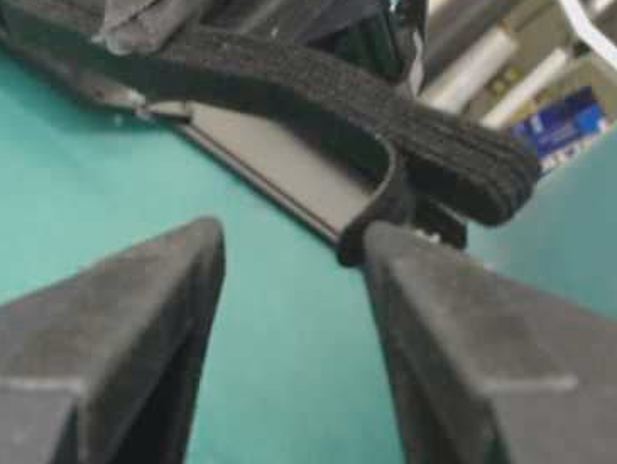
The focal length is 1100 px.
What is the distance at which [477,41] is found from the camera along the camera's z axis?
8.899 feet

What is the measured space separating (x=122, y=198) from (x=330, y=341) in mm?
159

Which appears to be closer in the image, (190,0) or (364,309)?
(190,0)

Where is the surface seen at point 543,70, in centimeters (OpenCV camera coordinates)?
(51.8, -35.6, 241.2)

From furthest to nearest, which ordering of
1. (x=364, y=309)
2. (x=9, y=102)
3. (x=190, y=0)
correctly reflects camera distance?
1. (x=364, y=309)
2. (x=9, y=102)
3. (x=190, y=0)

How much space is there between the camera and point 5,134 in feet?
2.010

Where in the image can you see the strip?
(288, 83)

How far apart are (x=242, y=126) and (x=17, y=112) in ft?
0.731

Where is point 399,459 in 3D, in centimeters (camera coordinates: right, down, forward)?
(5.4, 13.5, 65.4)

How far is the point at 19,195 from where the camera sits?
0.583 m

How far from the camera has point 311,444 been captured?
0.607 meters

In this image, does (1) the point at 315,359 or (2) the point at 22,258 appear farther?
(1) the point at 315,359

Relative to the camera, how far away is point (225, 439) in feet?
1.832

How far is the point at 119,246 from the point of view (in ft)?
2.009

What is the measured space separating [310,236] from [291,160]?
3.58 inches

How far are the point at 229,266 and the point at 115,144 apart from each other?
0.104m

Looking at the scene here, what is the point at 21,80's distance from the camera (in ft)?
2.173

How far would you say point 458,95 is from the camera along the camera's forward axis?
2778mm
